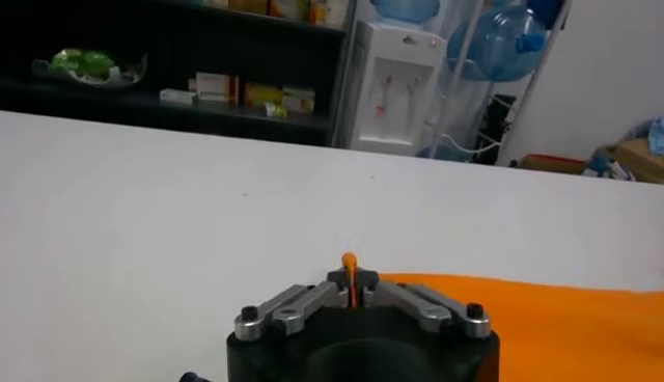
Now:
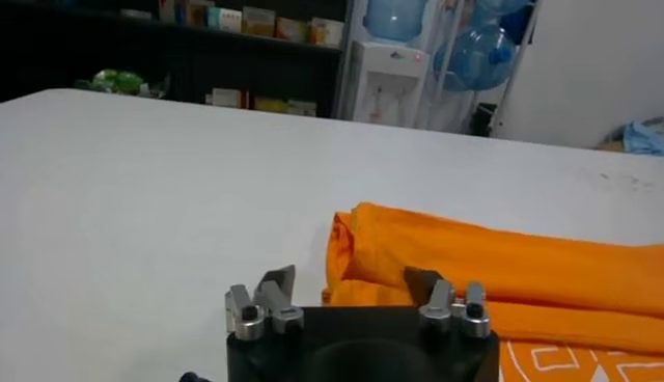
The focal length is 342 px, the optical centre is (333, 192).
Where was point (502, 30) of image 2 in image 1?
[530, 11]
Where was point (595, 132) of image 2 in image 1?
[618, 126]
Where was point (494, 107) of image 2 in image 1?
[512, 100]
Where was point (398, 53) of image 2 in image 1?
[412, 38]
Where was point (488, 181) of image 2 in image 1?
[600, 279]
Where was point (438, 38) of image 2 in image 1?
[455, 20]
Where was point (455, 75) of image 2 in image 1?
[474, 63]
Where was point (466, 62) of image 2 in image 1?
[488, 49]
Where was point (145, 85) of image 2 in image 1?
[116, 69]
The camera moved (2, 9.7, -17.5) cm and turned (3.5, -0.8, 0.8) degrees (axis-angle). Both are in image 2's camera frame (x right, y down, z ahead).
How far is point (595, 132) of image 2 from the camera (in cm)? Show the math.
In image 1: (618, 126)
Lens distortion: small
Corrected for the turn = (618, 126) rotated by (-3.5, 0.8, -0.8) degrees = (622, 143)
Shift in x = 622 - 595 = 27 px
Pixels from centre = 622 - 333 = 289 px
Depth = (focal length * move right - pixels from centre * move ahead) / shift = (342 * 2 - 289 * (-17.5)) / 27 = (684 - (-5057.5)) / 27 = 5741.5 / 27 = 212.6 cm
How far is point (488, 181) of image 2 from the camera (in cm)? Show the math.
In image 1: (600, 279)
Lens distortion: small
Corrected for the turn = (600, 279) rotated by (-3.5, 0.8, -0.8) degrees = (614, 299)
Shift in x = 614 - 488 = 126 px
Pixels from centre = 614 - 333 = 281 px
Depth = (focal length * move right - pixels from centre * move ahead) / shift = (342 * 2 - 281 * (-17.5)) / 126 = (684 - (-4917.5)) / 126 = 5601.5 / 126 = 44.5 cm
